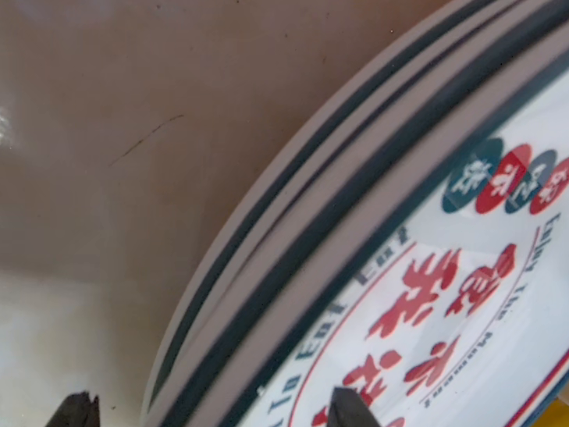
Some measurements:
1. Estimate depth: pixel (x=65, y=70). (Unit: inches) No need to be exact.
Estimated at 3 inches.
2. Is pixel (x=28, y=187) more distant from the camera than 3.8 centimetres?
Yes.
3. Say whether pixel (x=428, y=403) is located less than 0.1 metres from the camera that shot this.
No.
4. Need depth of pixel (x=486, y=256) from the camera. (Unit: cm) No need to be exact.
I'd estimate 16 centimetres.
